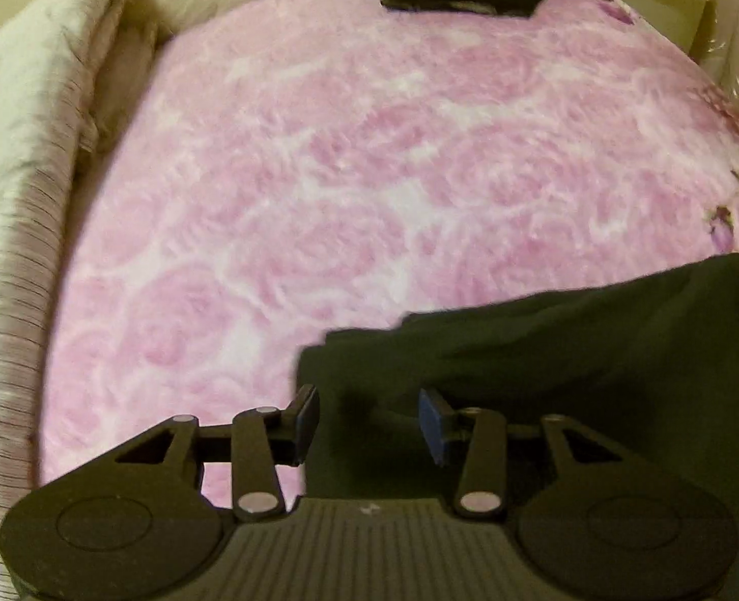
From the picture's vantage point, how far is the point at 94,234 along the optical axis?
0.331 meters

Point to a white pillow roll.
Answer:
(16, 230)

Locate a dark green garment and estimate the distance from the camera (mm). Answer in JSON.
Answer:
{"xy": [580, 384], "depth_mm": 142}

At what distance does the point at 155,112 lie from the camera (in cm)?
39.9

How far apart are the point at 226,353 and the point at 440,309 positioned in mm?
136

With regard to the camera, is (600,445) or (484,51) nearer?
(600,445)

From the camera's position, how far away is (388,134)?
27.0cm

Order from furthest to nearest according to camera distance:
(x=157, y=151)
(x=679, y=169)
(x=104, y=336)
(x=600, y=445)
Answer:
1. (x=157, y=151)
2. (x=104, y=336)
3. (x=679, y=169)
4. (x=600, y=445)

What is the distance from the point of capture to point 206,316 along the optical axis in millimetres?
246

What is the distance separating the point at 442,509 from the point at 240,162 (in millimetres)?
315

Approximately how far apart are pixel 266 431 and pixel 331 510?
4.6 cm

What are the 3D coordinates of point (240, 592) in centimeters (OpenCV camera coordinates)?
(-1.8, 4.0, 3.9)

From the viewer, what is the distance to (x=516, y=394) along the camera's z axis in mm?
152

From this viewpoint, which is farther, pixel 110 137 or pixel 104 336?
pixel 110 137

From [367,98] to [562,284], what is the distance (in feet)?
0.727

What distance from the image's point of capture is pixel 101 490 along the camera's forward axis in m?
0.054

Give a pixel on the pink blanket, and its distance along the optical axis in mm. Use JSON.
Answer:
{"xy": [352, 180], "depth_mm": 260}

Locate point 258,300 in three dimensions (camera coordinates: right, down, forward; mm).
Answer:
(-72, 0, 239)

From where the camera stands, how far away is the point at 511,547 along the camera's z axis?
0.047 m

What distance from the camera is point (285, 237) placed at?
254mm
